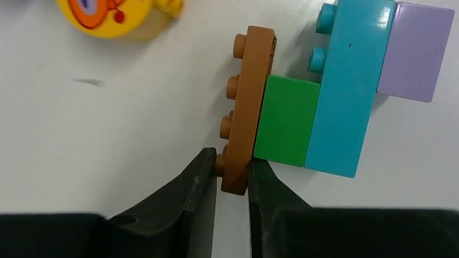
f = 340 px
From the image, estimate how long the green brick @ (287,121) really is. -> roughly 3.0 centimetres
From the image, estimate how long the purple brick @ (416,51) really is. -> roughly 3.0 centimetres
Camera distance of the green brick @ (287,121)? -> roughly 12.1 centimetres
Tell me the distance from the camera to the purple brick @ (416,51). -> roughly 11.2 centimetres
The green brick @ (287,121) width? -> roughly 1.8 centimetres
How wide must the gripper open to fit around the purple brick @ (416,51)? -> roughly 1.9 centimetres
how far is the purple brick @ (416,51) from the thin orange lego plate @ (246,108) in real life -> roughly 6.0 centimetres
Give me the direct distance from the green brick @ (287,121) to the teal brick @ (350,95). -> roughly 2.4 centimetres
